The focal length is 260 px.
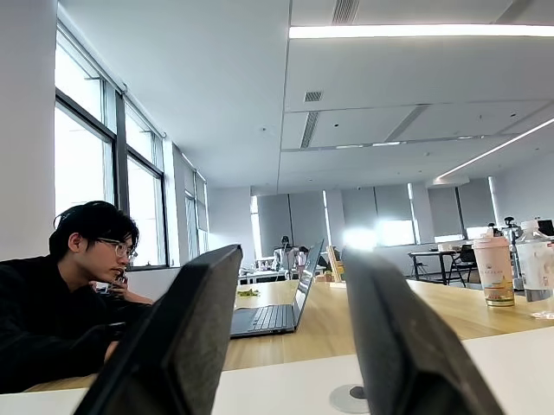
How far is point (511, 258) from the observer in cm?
60.6

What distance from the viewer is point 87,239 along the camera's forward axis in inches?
30.92

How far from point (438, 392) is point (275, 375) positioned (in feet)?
0.951

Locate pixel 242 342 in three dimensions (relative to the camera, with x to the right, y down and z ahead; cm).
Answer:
(-7.5, 21.3, 48.0)

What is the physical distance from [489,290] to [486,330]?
0.191 metres

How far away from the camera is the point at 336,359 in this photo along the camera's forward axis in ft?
1.120

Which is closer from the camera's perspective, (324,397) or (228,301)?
(228,301)

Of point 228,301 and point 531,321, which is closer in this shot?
point 228,301

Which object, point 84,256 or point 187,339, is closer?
point 187,339

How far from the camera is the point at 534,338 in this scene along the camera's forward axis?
334mm

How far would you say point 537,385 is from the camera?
23.6cm

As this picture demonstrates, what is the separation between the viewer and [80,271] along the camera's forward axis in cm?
79.0

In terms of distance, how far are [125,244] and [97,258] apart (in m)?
0.085

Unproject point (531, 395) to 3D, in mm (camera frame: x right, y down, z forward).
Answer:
(219, 149, 224)

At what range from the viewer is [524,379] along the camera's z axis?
249 millimetres

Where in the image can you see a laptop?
[273, 316]

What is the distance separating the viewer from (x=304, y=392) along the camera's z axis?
273mm

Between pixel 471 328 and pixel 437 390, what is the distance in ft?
1.628
